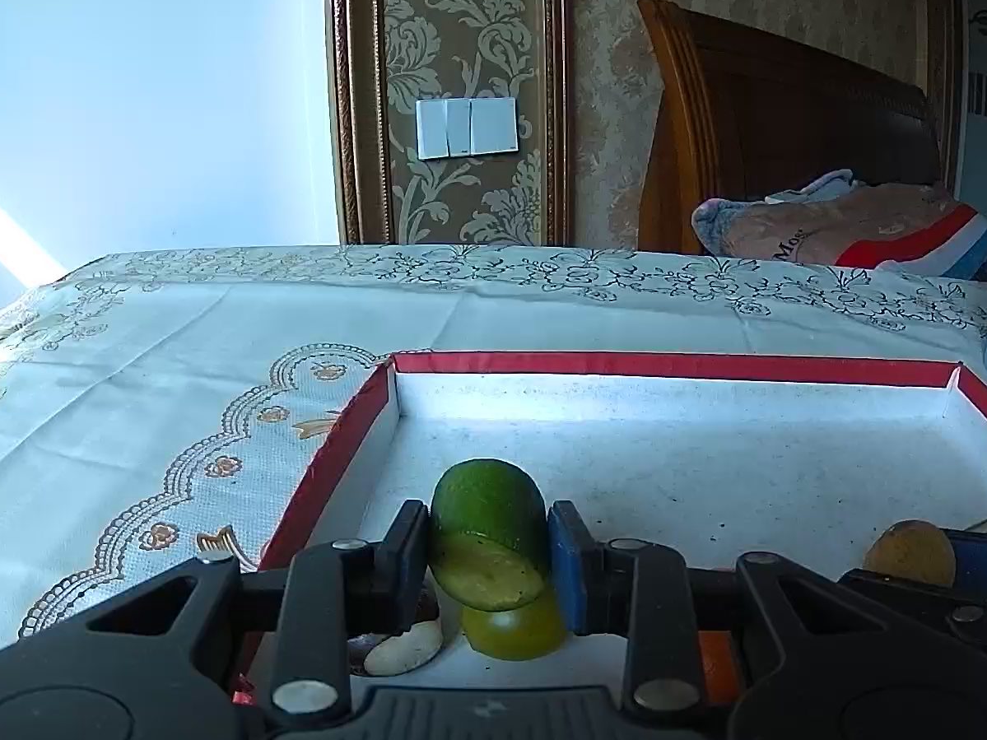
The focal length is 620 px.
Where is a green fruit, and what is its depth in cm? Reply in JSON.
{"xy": [486, 512], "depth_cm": 15.0}
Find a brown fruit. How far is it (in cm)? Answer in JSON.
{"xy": [912, 549], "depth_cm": 12.5}
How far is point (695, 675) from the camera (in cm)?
6.4
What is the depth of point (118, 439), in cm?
29.1
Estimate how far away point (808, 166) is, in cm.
134.2
